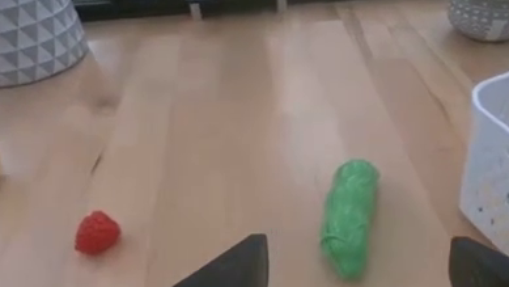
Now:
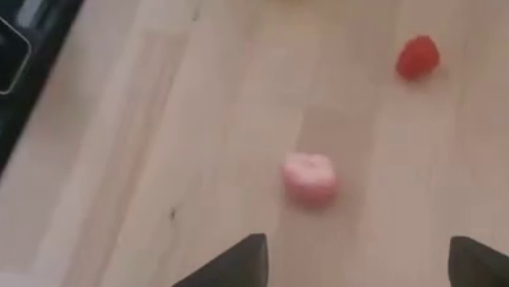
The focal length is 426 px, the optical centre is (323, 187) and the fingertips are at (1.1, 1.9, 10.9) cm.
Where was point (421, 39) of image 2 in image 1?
[97, 217]
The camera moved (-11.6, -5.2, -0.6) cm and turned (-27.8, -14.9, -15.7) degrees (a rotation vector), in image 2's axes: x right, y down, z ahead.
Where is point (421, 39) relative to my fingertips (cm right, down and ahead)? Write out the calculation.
Same point in image 1: (97, 217)
Lens distortion: small
Without the rotation = (97, 217) rotated by (27.8, 14.9, 15.7) degrees = (237, -43)
Disparity in x = 237 - 421 = -184 px
Pixels from centre = 237 - 323 = -86 px
Depth = (focal length * move right - pixels from centre * move ahead) / disparity = (426 * (-11.6) - (-86) * (-0.6)) / (-184) = (-4941.6 - 51.6) / (-184) = -4993.2 / (-184) = 27.1 cm
Right of the camera = (x - centre x) * depth / focal length = (421 - 323) * 27.1 / 426 = 6.2 cm
Down from the camera = (y - centre y) * depth / focal length = (39 - 187) * 27.1 / 426 = -9.4 cm
From the fingertips = (right, down, depth) - fingertips = (6.2, -9.4, 27.1) - (1.1, 1.9, 10.9) = (5.1, -11.3, 16.2) cm
Would closing now pinch that exact spot? no
